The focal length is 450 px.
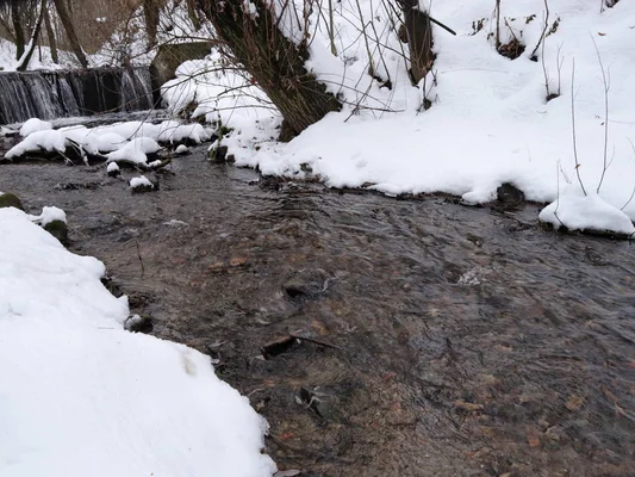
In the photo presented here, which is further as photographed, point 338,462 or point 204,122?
point 204,122

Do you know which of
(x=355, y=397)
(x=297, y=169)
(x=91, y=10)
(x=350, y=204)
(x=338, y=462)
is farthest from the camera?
(x=91, y=10)

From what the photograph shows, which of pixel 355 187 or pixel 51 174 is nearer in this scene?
pixel 355 187

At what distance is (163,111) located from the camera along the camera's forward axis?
1251 centimetres

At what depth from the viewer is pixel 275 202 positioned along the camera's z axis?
5.40 meters

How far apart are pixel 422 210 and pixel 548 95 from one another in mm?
2606

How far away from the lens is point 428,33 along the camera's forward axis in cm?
699

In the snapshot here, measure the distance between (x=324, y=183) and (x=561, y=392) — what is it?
13.3 ft

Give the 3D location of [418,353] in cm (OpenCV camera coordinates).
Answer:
(60, 68, 266)

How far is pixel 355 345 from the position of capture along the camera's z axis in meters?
2.75

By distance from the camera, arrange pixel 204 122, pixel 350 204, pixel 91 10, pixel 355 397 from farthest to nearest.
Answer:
pixel 91 10 → pixel 204 122 → pixel 350 204 → pixel 355 397

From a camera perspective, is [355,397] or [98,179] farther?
[98,179]

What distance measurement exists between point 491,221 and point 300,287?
7.25 feet

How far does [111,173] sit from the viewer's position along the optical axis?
22.2ft

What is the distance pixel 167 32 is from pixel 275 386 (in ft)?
18.5

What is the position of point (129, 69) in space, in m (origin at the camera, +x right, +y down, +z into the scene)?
(-5.74, -5.14, 13.97)

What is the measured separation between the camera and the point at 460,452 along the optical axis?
6.56 feet

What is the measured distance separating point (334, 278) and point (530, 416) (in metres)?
1.72

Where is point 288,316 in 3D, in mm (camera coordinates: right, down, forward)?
(-192, 528, 3065)

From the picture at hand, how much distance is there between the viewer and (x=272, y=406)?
7.56 ft

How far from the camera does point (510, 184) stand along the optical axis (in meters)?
4.83

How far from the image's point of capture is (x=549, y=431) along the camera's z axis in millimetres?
2091

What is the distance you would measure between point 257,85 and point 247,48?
669 mm
